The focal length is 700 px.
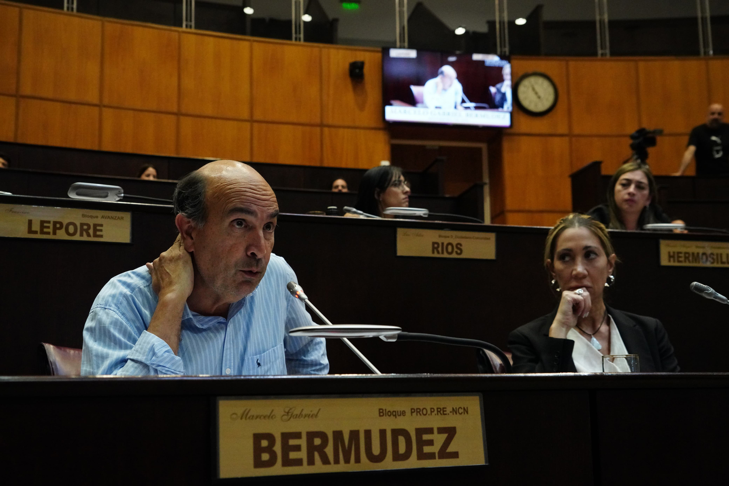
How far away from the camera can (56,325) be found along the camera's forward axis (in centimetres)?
202

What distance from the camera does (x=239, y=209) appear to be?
1475mm

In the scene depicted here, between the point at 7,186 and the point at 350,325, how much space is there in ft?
11.4

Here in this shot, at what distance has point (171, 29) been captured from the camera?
714 cm

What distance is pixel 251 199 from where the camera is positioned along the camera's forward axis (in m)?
1.49

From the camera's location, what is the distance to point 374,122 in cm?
764

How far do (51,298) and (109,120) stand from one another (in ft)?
17.0

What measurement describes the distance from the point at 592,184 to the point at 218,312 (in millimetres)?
4845

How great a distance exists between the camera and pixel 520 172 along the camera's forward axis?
306 inches

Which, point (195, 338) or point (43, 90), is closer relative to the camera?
point (195, 338)

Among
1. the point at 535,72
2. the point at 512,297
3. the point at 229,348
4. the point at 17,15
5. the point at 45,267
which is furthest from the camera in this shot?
the point at 535,72

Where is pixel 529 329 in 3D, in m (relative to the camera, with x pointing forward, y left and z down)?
(2.05, -0.48, 0.25)

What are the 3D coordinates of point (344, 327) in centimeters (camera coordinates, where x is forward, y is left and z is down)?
(101, 3, 12)

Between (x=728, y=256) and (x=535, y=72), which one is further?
(x=535, y=72)

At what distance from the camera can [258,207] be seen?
1.49 metres

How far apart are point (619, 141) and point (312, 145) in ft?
11.3

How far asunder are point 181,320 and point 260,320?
19cm

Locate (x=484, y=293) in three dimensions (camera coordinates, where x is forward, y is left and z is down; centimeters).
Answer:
(253, -43, 18)

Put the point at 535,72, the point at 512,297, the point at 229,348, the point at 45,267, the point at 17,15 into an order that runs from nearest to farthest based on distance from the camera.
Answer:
the point at 229,348
the point at 45,267
the point at 512,297
the point at 17,15
the point at 535,72

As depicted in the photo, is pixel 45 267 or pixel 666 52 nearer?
pixel 45 267

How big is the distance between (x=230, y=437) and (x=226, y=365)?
0.68 meters

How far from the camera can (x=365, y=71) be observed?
25.1 feet

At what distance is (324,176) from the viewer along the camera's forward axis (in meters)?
6.27
